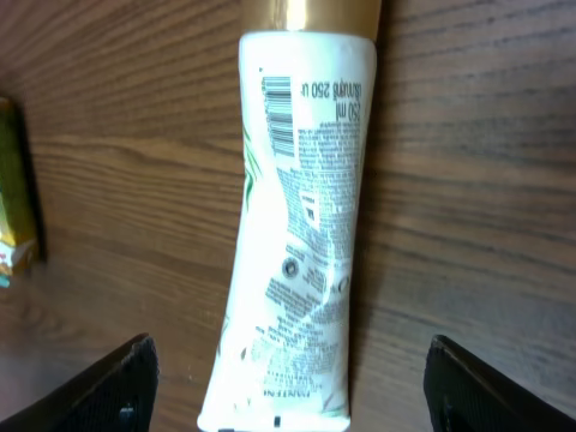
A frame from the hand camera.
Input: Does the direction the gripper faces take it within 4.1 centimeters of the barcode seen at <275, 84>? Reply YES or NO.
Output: NO.
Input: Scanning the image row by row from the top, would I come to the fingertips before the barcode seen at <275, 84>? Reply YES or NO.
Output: NO.
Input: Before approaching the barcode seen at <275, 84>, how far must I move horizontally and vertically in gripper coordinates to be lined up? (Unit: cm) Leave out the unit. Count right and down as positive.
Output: [-0.5, -5.7]
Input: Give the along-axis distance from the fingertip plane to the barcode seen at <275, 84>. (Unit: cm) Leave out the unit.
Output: 5.6
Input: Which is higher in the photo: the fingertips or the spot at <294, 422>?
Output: The fingertips.
